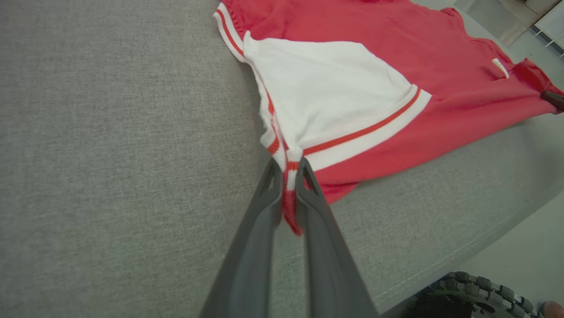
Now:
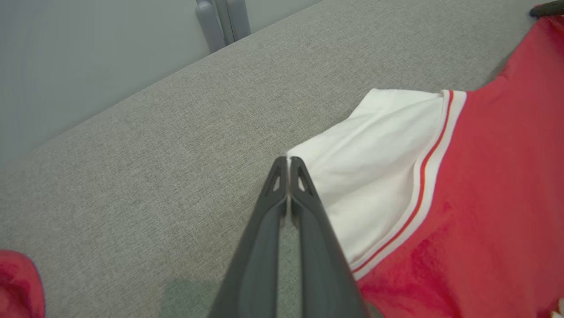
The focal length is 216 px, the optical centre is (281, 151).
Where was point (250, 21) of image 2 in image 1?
out of view
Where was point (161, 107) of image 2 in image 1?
out of view
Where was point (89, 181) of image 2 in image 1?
out of view
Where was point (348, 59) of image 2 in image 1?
out of view
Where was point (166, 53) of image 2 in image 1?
out of view
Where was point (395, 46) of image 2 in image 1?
out of view
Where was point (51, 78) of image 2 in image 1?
out of view
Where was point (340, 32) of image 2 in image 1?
out of view
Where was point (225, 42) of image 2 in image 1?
out of view
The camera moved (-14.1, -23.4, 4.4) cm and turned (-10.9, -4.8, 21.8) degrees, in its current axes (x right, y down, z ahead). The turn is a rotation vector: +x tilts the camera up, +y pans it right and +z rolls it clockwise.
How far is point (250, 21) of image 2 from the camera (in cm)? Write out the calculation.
Same point in image 1: out of view, so can't triangulate
Estimated depth ≈ 53.3 cm
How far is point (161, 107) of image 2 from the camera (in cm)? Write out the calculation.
Same point in image 1: out of view, so can't triangulate
Estimated depth ≈ 20.2 cm
